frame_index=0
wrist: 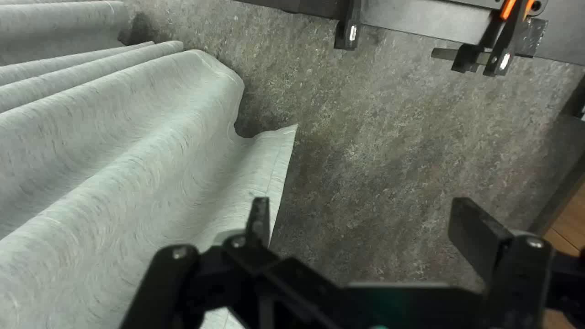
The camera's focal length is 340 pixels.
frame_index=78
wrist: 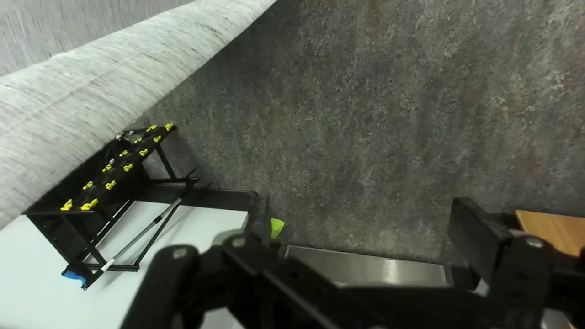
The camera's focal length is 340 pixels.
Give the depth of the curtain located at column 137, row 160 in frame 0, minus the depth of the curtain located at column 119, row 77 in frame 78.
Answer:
0.323 metres
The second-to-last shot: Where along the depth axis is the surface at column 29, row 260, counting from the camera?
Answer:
0.330 metres
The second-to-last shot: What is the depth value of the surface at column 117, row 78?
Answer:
0.724 metres
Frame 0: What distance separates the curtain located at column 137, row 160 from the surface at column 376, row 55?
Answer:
1.036 metres
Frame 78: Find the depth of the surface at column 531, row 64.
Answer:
1.298 metres
